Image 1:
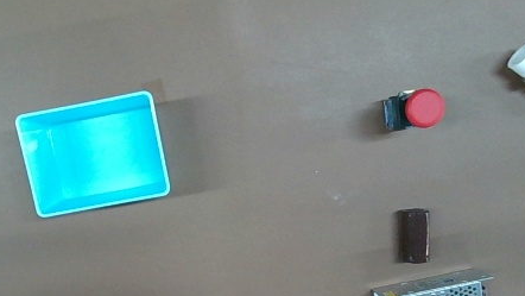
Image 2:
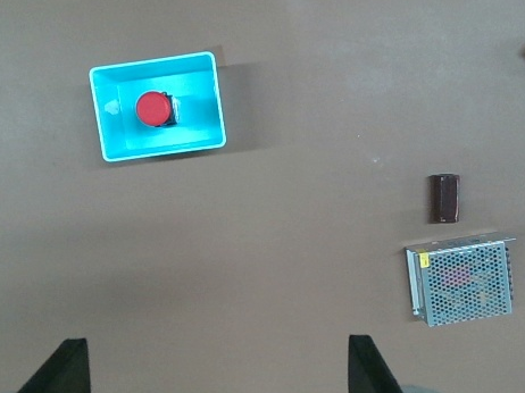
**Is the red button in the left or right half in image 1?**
right

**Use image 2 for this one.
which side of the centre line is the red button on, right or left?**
left

